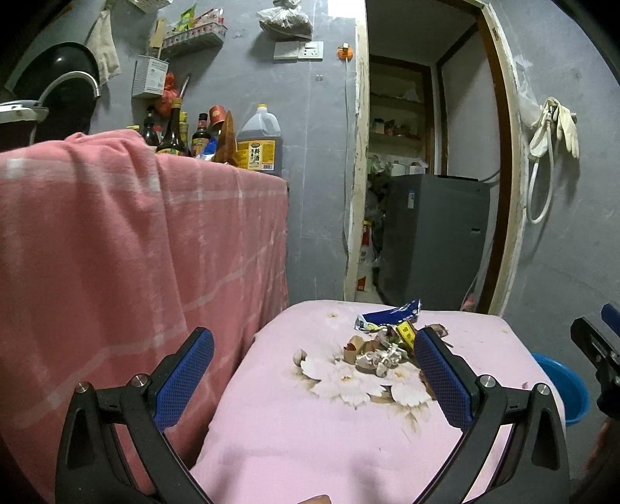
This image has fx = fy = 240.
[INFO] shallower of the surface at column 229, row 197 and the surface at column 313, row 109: the surface at column 229, row 197
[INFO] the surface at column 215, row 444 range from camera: 0.16 m
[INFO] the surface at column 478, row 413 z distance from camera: 0.05 m
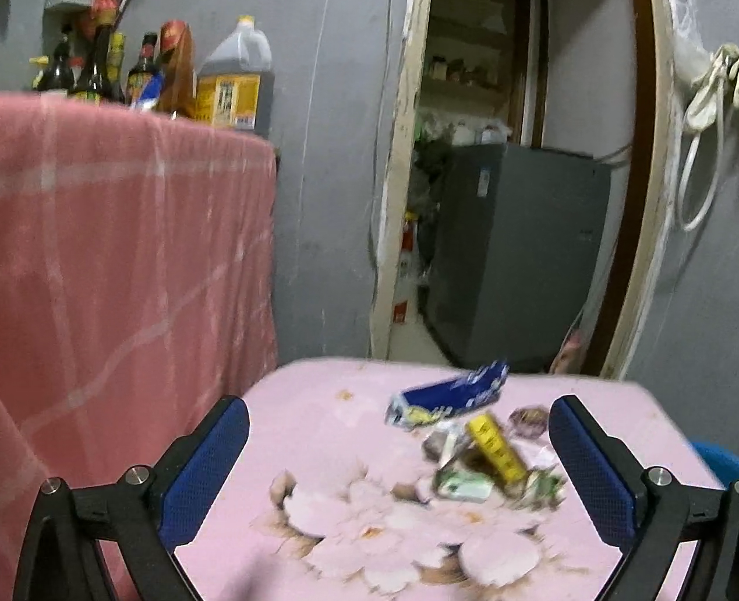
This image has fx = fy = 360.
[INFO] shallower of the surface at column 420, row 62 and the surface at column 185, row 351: the surface at column 185, row 351
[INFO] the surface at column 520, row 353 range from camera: 1.22 m
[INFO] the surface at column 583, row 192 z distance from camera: 1.03 m
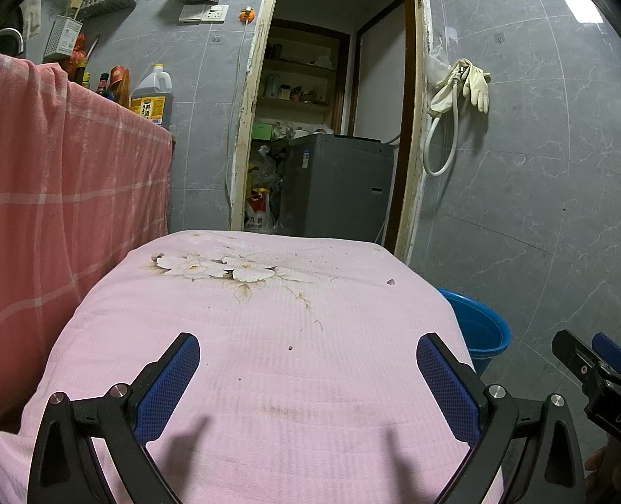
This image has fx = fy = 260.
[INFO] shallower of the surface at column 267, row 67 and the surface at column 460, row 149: the surface at column 460, row 149
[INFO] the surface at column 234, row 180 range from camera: 0.80 m
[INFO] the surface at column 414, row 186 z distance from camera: 1.01 m
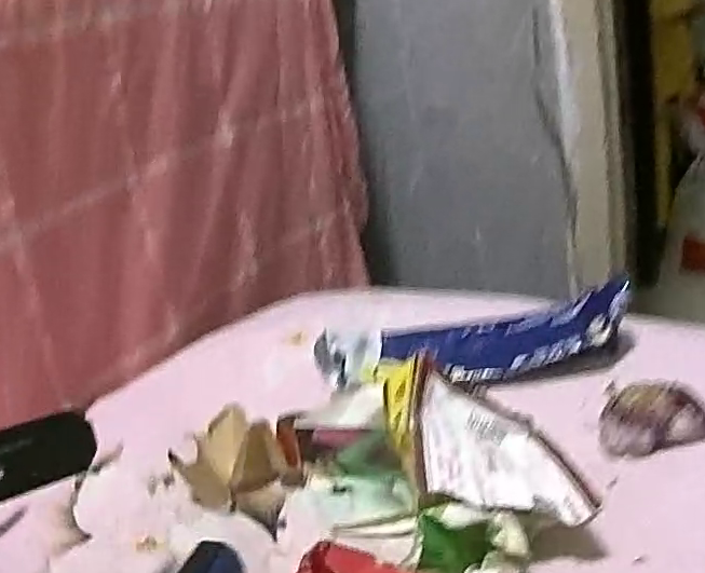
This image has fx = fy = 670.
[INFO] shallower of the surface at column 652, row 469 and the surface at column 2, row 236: the surface at column 652, row 469
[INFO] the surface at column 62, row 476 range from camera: 0.17 m
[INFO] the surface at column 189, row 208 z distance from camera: 0.46 m
